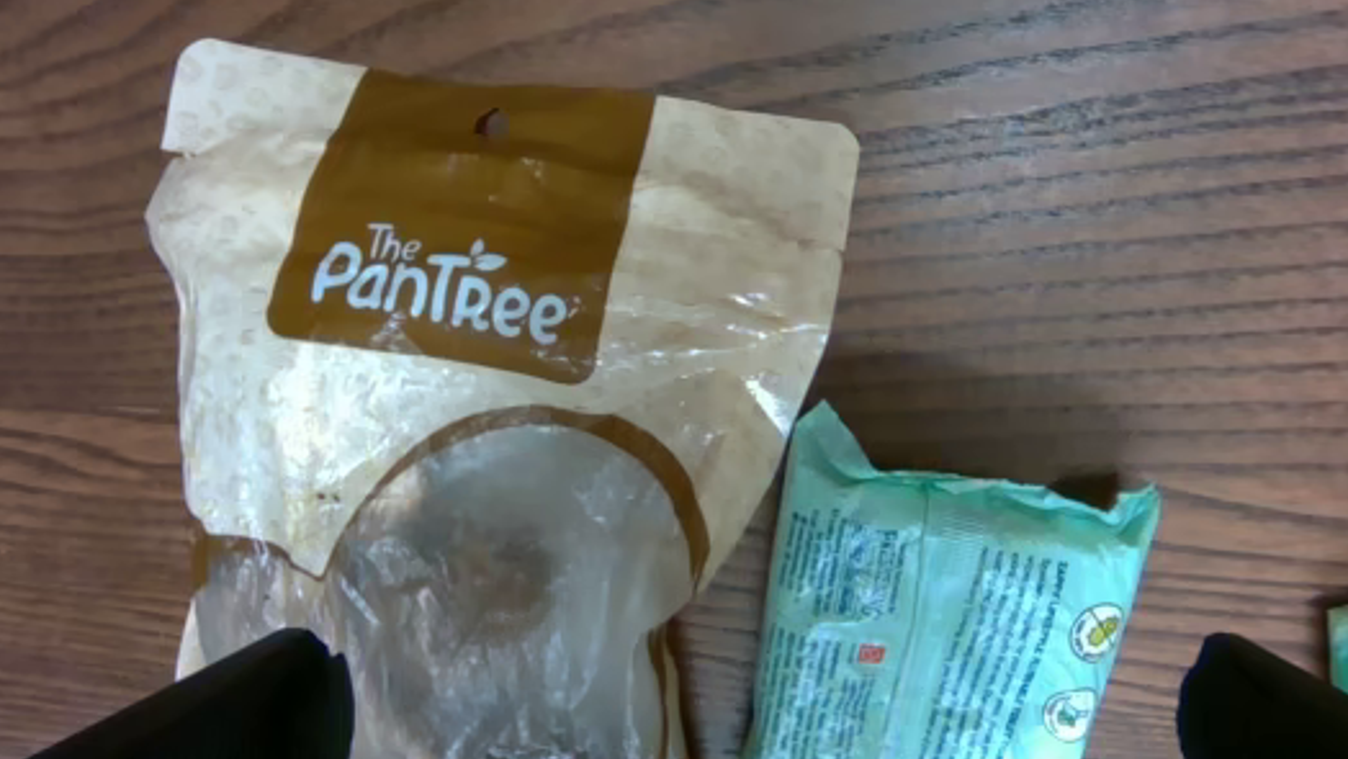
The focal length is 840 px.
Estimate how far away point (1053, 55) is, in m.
0.171
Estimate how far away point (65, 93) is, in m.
0.200
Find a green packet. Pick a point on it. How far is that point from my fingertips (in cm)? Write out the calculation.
Where the fingertips would meet: pixel (730, 683), depth ~ 9.5 cm
Green packet: pixel (950, 577), depth ~ 16.7 cm
Forward = object depth - fingertip depth = 16.7 - 9.5 = 7.2 cm
Right of the fingertips ~ 4.3 cm
Down from the fingertips ~ 0.4 cm
Straight-line distance = sqrt(forward**2 + right**2 + down**2) = sqrt(7.2**2 + 4.3**2 + 0.4**2) = 8.4 cm
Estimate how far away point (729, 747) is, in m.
0.213
